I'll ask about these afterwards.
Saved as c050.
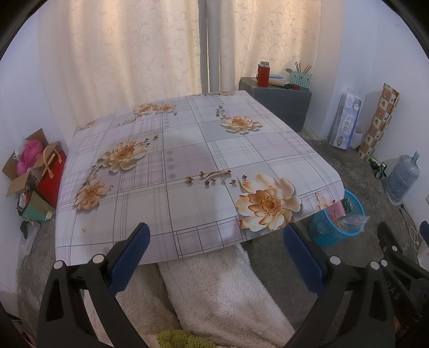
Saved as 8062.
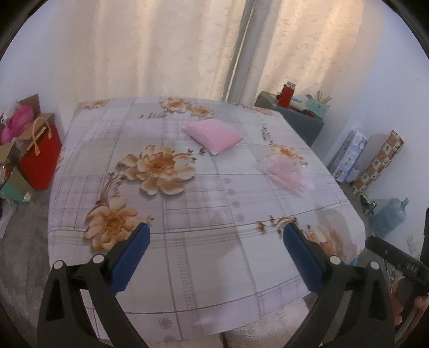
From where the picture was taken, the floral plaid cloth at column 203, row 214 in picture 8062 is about 224 millimeters away.
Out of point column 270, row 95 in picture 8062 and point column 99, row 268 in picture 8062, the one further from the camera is point column 270, row 95 in picture 8062.
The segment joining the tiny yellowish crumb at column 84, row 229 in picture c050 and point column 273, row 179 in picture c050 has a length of 348 millimeters.
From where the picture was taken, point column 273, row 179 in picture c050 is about 281 millimeters away.
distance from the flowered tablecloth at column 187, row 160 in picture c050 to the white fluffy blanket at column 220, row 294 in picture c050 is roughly 243 millimeters
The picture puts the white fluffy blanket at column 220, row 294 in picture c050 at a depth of 176 millimeters.
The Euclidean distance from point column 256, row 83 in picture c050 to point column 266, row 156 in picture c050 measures 970 millimeters.
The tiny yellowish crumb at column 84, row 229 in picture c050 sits 207 millimeters from the camera.
